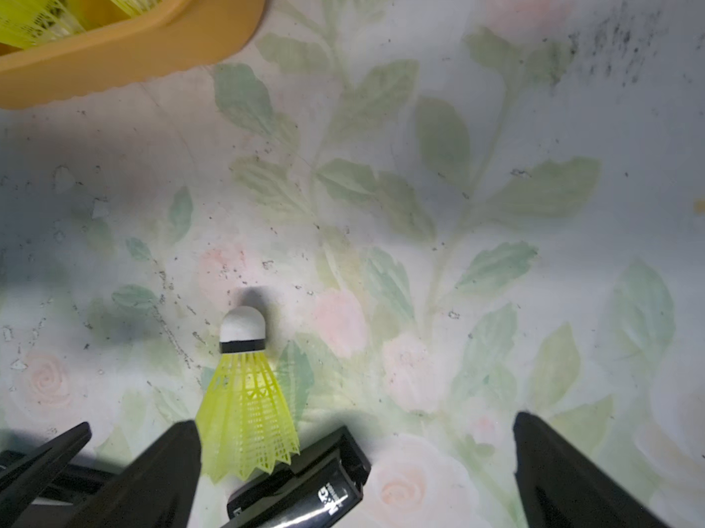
- Would shoving the shuttlecock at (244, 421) leftward bring it closer to the middle of the picture?
- no
- Which direction, left or right, would a camera pan that heads toward the shuttlecock?
- left
